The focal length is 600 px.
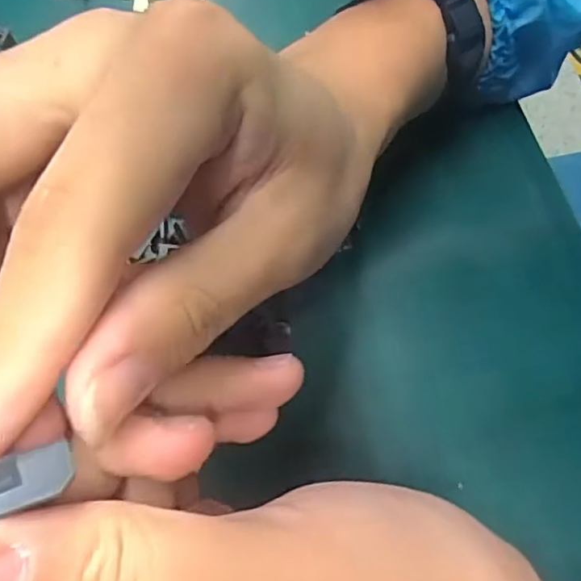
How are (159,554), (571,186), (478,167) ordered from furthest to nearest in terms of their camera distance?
(571,186) → (478,167) → (159,554)

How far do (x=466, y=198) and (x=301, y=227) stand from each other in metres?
0.17

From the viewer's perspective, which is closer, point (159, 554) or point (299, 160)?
point (159, 554)

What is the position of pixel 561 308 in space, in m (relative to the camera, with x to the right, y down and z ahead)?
(0.127, 0.008, 0.274)

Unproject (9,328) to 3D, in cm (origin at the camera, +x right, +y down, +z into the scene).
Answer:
(-4.9, 0.6, 11.3)

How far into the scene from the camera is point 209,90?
0.408 ft

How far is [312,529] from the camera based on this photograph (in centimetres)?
12.3

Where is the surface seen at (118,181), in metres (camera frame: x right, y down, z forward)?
(-0.032, -0.021, 0.117)

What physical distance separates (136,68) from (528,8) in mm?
200

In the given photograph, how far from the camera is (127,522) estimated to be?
0.392ft

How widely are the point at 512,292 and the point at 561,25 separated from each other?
0.430 ft

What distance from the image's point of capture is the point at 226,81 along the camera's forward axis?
0.13 meters

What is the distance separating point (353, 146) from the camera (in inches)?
7.05

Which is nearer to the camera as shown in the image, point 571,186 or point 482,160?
point 482,160

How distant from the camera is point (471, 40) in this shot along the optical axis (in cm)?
23.8

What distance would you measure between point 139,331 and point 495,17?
214 millimetres

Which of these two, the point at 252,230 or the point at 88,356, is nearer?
the point at 88,356

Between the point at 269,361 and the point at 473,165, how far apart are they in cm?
19.0

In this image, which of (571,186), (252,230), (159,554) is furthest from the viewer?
(571,186)

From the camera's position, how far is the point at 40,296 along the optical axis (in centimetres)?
11.4

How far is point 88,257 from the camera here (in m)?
0.12

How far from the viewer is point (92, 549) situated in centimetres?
11.5

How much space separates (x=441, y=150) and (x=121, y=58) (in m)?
0.21
